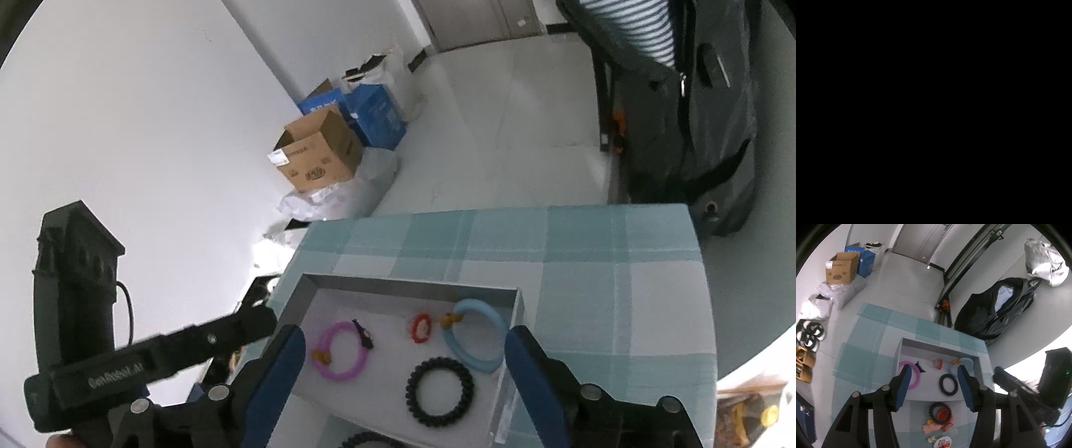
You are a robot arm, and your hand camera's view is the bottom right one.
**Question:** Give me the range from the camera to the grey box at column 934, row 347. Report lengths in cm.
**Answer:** 19.5

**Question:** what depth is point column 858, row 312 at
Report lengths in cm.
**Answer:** 20.3

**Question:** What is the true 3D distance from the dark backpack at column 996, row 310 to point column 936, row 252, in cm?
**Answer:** 204.5

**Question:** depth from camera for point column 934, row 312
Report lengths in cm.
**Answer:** 103.3

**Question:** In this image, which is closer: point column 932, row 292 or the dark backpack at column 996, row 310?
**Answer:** dark backpack at column 996, row 310

